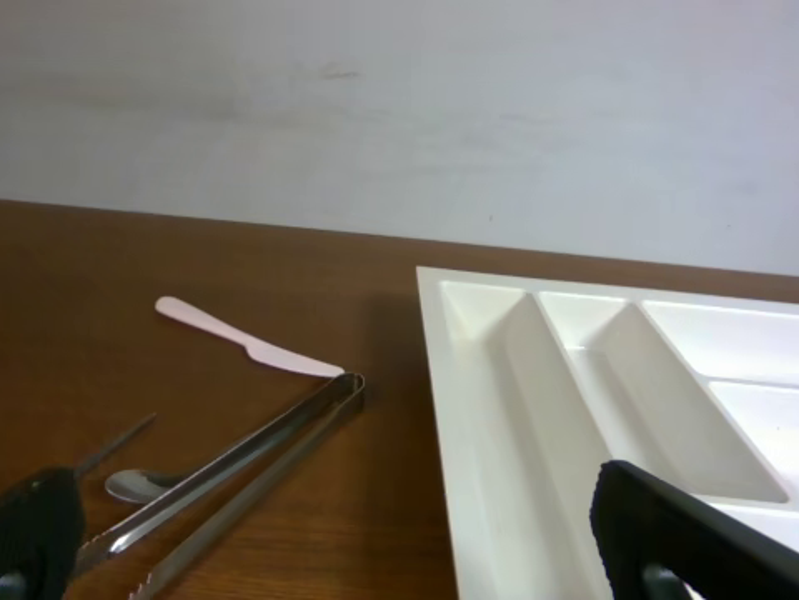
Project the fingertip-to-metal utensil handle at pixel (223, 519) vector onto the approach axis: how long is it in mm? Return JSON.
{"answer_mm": 130}
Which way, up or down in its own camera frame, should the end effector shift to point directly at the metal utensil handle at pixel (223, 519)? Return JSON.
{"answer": "down"}
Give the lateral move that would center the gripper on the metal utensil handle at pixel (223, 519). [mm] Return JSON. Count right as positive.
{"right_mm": -61}
